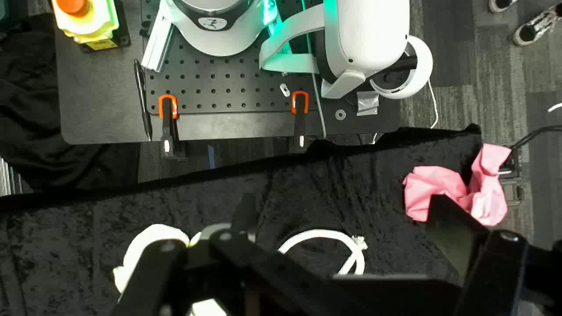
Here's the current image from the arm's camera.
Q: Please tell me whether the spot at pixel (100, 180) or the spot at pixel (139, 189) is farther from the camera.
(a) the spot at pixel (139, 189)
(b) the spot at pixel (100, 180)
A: b
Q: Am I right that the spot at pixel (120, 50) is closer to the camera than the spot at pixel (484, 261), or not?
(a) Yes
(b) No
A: b
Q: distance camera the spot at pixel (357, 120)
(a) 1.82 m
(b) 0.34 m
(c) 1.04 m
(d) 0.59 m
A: d
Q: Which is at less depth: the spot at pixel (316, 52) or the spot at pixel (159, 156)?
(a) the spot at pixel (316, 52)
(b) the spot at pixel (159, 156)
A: a
